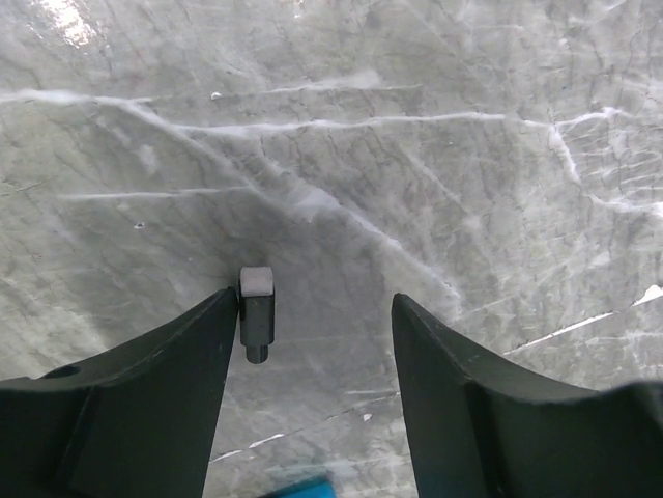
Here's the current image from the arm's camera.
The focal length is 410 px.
- camera-to-black cap near (x=256, y=311) distance (centimeters): 14.8
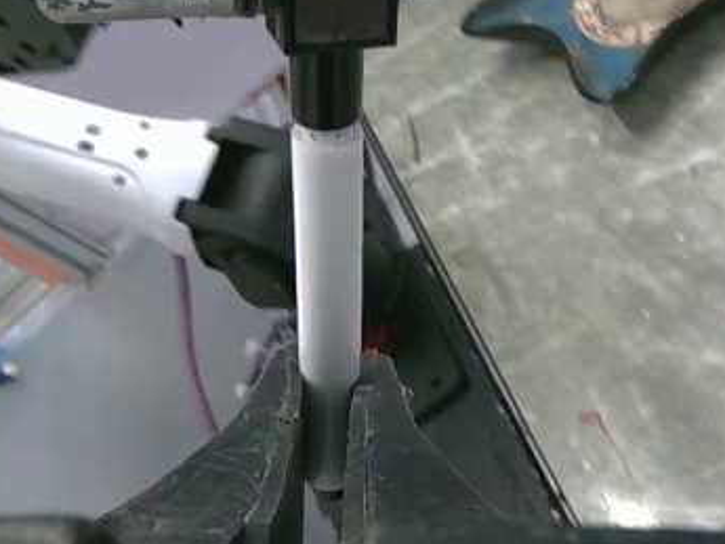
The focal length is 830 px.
- camera-to-thin white-barrelled pen near (x=328, y=244) distance (centimeters): 11.2
